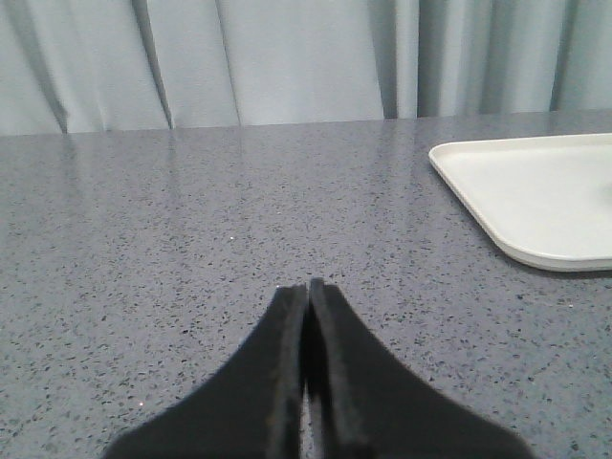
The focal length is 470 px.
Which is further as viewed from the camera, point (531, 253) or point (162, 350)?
point (531, 253)

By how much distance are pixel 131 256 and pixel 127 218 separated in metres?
0.06

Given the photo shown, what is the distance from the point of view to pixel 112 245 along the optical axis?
1.062ft

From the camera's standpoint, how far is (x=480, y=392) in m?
0.19

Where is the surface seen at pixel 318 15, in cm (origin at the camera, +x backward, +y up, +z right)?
(-54.3, 22.3, 1.3)

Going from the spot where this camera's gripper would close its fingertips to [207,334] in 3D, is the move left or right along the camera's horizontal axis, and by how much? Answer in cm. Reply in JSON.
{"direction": "left", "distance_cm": 4.9}

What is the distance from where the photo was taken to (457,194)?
354 mm

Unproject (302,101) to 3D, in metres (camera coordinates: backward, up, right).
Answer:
(-0.588, 0.135, -0.006)

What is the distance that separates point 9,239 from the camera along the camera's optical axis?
340 mm

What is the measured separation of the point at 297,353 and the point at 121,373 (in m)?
0.16

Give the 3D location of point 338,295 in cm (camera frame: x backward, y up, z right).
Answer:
(-10.4, -1.9, 0.7)

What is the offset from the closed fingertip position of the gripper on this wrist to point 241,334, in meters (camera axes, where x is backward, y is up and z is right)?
(-0.117, -0.028, -0.032)

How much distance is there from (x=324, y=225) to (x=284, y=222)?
30 mm

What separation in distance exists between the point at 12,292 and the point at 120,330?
0.287ft

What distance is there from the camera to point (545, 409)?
0.607 ft

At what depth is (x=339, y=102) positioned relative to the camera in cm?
58.9

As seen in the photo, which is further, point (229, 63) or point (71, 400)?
point (229, 63)

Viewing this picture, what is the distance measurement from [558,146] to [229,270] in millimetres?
344

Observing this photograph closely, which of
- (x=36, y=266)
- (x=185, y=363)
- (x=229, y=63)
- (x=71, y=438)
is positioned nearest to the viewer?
(x=71, y=438)

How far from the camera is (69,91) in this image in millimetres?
575

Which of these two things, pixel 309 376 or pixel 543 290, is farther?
pixel 543 290

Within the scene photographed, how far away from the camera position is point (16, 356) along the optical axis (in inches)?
8.94

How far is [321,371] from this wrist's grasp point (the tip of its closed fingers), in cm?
3.1

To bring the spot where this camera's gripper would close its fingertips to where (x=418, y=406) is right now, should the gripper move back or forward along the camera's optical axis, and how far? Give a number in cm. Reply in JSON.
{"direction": "back", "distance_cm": 5.4}

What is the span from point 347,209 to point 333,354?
28.1 centimetres

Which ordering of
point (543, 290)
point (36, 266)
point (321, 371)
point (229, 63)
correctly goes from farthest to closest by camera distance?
point (229, 63), point (36, 266), point (543, 290), point (321, 371)

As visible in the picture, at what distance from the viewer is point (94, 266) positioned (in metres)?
0.30
